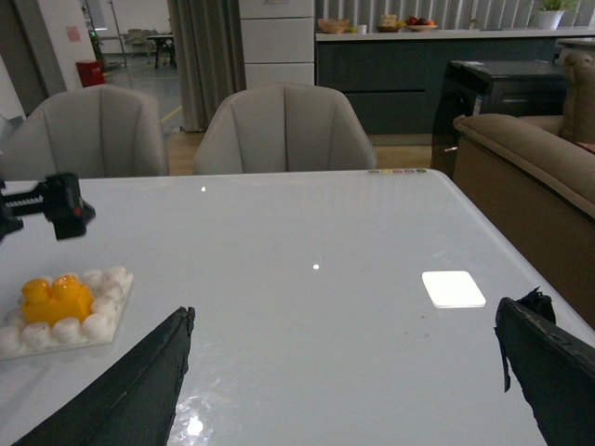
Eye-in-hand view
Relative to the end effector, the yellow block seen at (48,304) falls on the left.
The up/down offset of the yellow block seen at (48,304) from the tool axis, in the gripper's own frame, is 22.1 centimetres down.
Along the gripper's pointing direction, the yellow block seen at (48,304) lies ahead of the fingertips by 24.7 centimetres.
